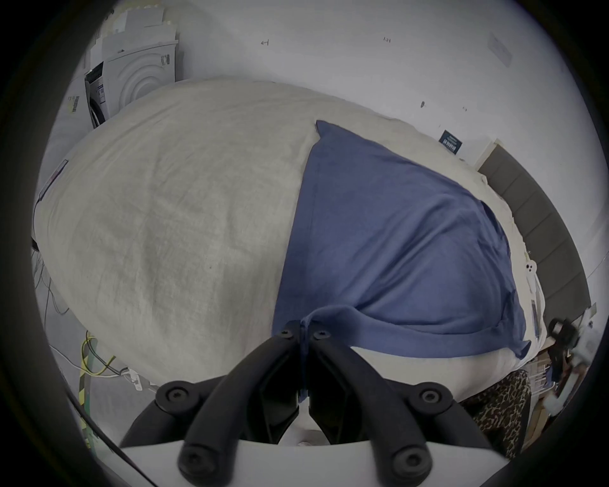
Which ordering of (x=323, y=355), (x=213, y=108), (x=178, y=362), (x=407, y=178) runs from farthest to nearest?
1. (x=213, y=108)
2. (x=407, y=178)
3. (x=178, y=362)
4. (x=323, y=355)

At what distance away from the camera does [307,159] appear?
0.267 meters

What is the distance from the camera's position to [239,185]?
20.7 centimetres

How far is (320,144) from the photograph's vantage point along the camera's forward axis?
0.970 ft

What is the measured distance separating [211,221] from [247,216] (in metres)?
0.039

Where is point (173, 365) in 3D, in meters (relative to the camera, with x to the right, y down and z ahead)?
(-0.107, 0.099, 0.098)

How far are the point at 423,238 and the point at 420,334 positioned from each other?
5.11 inches

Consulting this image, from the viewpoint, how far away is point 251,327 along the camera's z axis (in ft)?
0.434

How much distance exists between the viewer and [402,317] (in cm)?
16.0

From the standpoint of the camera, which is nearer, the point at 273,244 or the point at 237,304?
the point at 237,304

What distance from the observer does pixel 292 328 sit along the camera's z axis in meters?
0.097

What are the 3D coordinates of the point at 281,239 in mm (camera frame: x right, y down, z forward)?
(-24, -5, 181)

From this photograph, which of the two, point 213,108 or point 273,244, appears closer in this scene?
point 273,244

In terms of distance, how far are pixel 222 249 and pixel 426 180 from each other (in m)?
0.416

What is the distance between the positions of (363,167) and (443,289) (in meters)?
0.230

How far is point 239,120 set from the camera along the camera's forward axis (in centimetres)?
30.9

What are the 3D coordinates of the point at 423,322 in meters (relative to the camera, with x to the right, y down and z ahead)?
(0.132, 0.087, 0.160)

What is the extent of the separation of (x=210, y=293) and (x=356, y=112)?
764mm

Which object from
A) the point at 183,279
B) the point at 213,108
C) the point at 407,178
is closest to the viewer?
the point at 183,279

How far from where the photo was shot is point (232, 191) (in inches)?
7.87

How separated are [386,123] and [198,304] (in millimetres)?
839

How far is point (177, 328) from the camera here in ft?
0.377

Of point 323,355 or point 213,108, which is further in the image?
point 213,108
